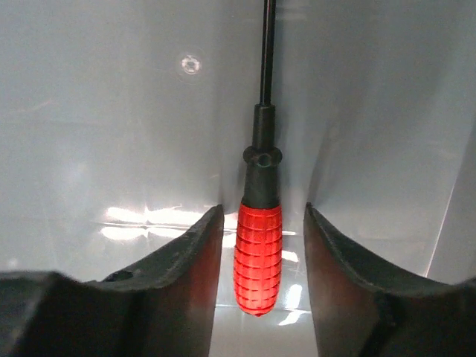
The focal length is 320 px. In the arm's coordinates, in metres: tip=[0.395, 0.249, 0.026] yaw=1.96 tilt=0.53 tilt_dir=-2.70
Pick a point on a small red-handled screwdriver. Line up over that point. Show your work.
Small red-handled screwdriver: pixel (258, 259)
Going straight down, the gripper lands at: (263, 215)
Error right in the picture: about -0.002 m
Error up in the picture: about -0.014 m
Picture right, in the arm's axes = (cos(yaw), sin(yaw)) = (cos(1.96), sin(1.96)) = (-0.379, 0.925)
Picture up, in the arm's axes = (-sin(yaw), cos(yaw)) = (-0.925, -0.379)
Move = error right * picture right + error up * picture up = -0.002 * (-0.379, 0.925) + (-0.014) * (-0.925, -0.379) = (0.014, 0.003) m
Target = tip + move = (0.395, 0.249) + (0.014, 0.003) = (0.409, 0.252) m
Length of the move = sqrt(0.014^2 + 0.003^2) = 0.014 m
Lined up to begin with (within 0.02 m)? 0.014 < 0.02, so yes
